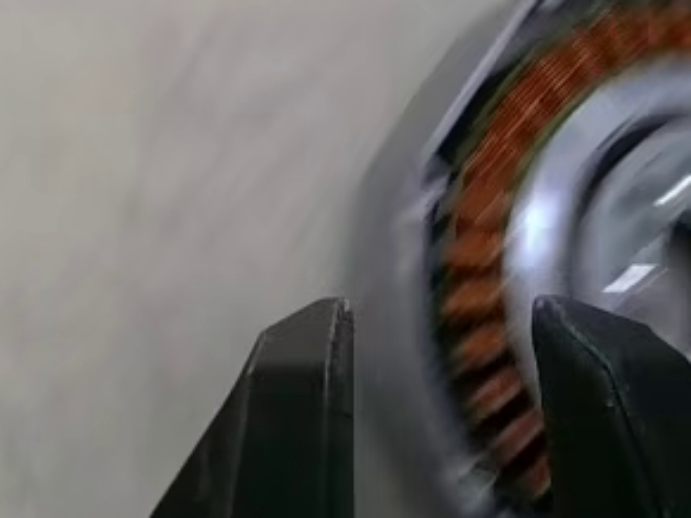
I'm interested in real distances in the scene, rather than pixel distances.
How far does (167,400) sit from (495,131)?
5.5cm

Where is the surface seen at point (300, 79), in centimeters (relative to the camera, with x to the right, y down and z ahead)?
(-0.6, -2.5, 12.9)

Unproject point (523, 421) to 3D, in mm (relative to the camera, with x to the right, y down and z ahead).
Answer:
(23, 21, 120)

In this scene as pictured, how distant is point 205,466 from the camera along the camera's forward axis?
0.07 m

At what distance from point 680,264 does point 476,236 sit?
3.1cm

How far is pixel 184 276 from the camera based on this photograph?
4.78 inches

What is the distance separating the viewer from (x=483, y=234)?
12.3 cm

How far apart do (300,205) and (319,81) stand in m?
0.02

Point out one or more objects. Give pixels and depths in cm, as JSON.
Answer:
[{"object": "housing", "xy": [668, 243], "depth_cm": 13.0}]

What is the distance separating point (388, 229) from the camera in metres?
0.13

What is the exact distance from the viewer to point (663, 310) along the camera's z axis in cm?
13.0

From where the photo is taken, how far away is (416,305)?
4.84 inches

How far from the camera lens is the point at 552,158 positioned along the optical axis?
0.12 meters

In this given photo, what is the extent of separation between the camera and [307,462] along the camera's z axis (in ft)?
0.23
